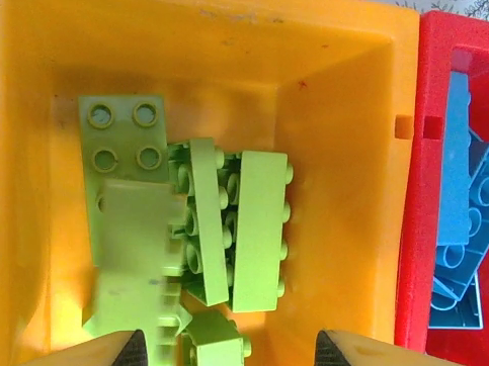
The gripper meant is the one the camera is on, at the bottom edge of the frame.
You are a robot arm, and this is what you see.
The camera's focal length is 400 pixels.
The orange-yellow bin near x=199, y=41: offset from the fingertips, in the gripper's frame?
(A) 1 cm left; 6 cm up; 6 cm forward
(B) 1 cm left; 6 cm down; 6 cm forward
A
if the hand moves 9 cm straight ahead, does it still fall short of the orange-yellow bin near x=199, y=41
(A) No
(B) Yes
A
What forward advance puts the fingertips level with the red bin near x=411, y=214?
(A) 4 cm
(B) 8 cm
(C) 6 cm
A
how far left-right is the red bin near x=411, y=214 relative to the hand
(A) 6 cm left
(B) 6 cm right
B
